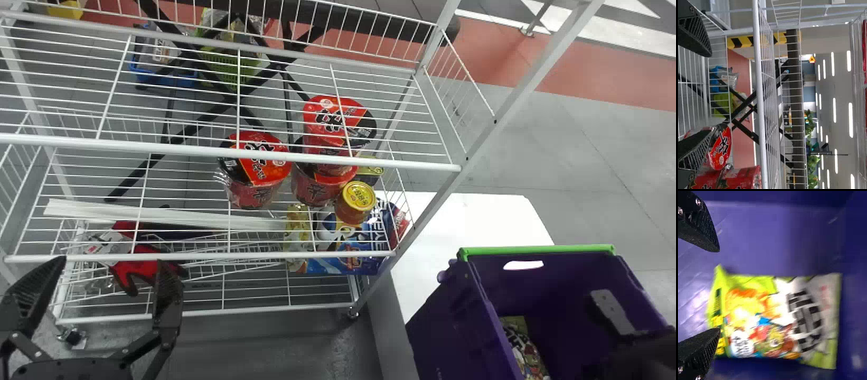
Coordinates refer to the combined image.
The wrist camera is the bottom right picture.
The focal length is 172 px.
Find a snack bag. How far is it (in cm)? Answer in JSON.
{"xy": [778, 321], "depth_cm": 28.4}
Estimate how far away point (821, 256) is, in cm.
33.4
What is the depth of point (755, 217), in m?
0.340
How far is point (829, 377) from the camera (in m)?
0.276
